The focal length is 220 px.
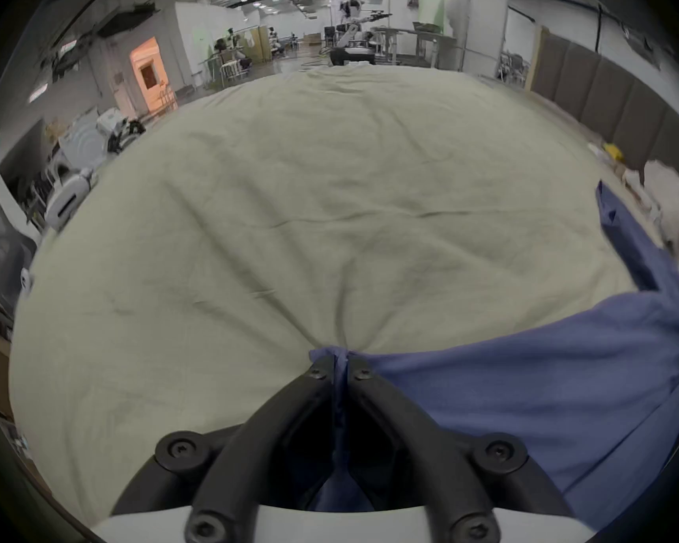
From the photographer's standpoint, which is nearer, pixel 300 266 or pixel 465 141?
pixel 300 266

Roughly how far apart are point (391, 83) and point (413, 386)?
0.544 meters

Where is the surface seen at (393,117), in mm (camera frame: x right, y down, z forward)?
(72, -205, 246)

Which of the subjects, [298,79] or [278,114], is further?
[298,79]

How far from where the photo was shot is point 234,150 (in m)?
0.228

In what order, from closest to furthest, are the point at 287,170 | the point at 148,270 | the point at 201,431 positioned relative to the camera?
1. the point at 201,431
2. the point at 148,270
3. the point at 287,170

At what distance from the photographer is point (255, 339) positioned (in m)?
0.112

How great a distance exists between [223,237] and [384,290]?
12.0cm

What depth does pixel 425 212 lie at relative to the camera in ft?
0.491

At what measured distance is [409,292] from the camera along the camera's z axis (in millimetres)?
119

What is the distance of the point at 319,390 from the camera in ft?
0.255

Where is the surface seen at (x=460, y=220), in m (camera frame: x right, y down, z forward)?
(0.088, -0.037, 0.145)

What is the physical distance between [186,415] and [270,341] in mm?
70

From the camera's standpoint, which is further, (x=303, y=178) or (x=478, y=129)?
(x=478, y=129)

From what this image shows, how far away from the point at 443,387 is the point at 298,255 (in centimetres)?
11.1

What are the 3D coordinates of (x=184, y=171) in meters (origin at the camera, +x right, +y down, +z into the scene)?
(-0.197, -0.124, 0.220)

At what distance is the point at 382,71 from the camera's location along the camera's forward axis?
452 millimetres

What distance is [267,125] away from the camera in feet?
0.855

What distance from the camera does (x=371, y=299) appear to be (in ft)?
0.389

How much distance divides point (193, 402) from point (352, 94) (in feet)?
1.525

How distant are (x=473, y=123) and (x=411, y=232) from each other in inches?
10.46

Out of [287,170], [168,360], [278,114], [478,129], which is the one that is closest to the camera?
[168,360]

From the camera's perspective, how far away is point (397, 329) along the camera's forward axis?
0.109 m
